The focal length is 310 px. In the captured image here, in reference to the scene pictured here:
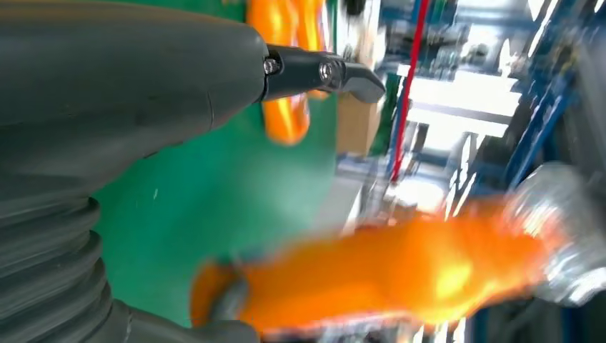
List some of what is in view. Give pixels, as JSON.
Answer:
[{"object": "held bottle", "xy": [401, 271]}]

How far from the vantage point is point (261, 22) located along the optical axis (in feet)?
1.447
